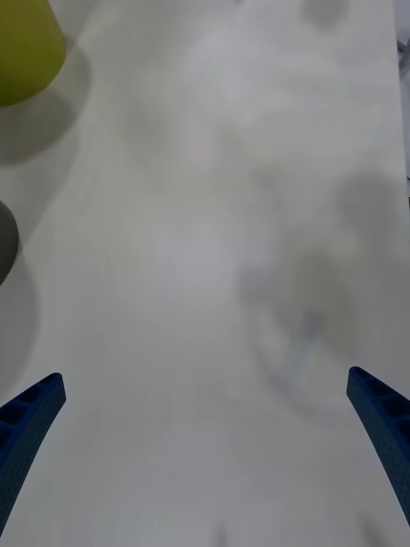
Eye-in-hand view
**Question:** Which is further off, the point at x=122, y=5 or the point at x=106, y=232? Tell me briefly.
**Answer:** The point at x=122, y=5 is the more distant one.

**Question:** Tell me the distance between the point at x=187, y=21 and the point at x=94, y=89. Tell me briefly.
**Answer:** Around 6.2 in.

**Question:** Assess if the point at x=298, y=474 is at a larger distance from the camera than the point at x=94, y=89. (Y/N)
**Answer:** N

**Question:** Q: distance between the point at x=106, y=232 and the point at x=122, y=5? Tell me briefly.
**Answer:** About 13.7 in apart.

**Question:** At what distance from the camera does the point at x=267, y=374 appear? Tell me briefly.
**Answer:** I'd estimate 13.8 in.

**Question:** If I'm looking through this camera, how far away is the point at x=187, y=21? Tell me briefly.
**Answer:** It's about 19.7 in away.

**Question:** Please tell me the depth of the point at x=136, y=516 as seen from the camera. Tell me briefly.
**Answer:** Roughly 13.0 in.

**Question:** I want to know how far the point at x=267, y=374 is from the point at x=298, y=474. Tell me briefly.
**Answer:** 3.5 in

